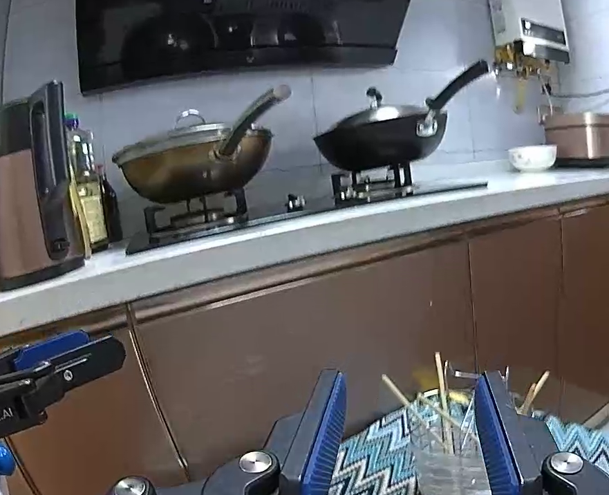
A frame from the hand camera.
dist the point at (x=557, y=124) to the point at (x=518, y=249) (centimeters):
89
depth to the point at (x=108, y=258) (centimeters):
64
farther item, the holder seen at (x=448, y=465) vs the point at (x=101, y=32):
point at (x=101, y=32)
the point at (x=557, y=124) camera depth (centimeters):
134
the point at (x=391, y=21) depth estimate (centimeters):
109
proximity winner the point at (x=518, y=249) vs the point at (x=495, y=57):
point at (x=518, y=249)
point-to-point distance the point at (x=391, y=21)–the holder seen at (x=448, y=465) (centimeters):
113
